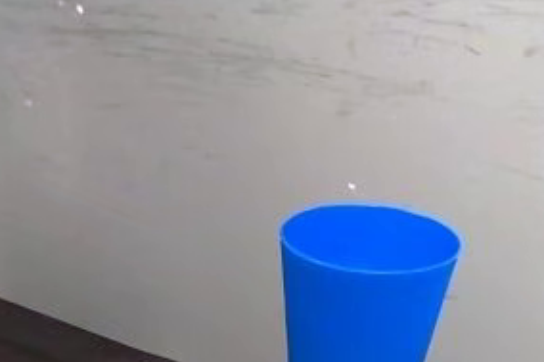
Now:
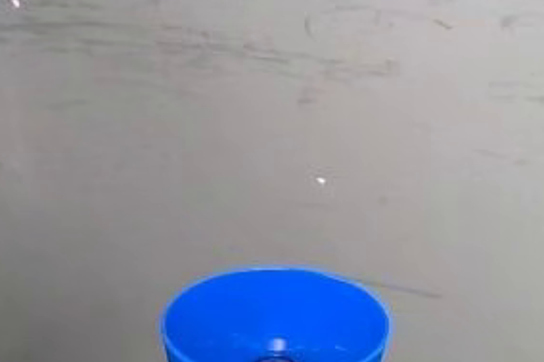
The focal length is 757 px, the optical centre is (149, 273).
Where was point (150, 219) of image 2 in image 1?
[187, 215]
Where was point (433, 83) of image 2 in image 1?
[462, 102]
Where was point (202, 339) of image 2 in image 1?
[308, 253]
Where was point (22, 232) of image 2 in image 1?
[60, 223]
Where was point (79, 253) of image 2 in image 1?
[114, 246]
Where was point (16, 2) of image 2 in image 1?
[80, 9]
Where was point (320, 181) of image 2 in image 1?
[351, 186]
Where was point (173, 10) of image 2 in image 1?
[228, 24]
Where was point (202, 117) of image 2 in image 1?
[246, 123]
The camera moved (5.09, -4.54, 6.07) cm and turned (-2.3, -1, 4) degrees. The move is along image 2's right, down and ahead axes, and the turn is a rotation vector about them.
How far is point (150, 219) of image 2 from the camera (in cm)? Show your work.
Same point in image 1: (187, 215)
Lens distortion: small
Corrected for the turn = (187, 215) rotated by (2.3, 1, -4) degrees = (195, 181)
Parallax in x = 195 - 150 = 45 px
Pixels from centre = 195 - 149 = 46 px
Depth = (focal length * move right - pixels from centre * move ahead) / parallax = (757 * 5.09 - 46 * 6.07) / 45 = (3853.13 - 279.22) / 45 = 3573.91 / 45 = 79.4 cm
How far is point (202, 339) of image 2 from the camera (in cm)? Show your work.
Same point in image 1: (308, 253)
Lens distortion: small
Corrected for the turn = (308, 253) rotated by (2.3, 1, -4) degrees = (319, 211)
Parallax in y = 211 - 339 = -128 px
Pixels from centre = 211 - 273 = -62 px
Depth = (focal length * move down - pixels from centre * move ahead) / parallax = (757 * (-4.54) - (-62) * 6.07) / (-128) = (-3436.78 - (-376.34)) / (-128) = -3060.44 / (-128) = 23.9 cm
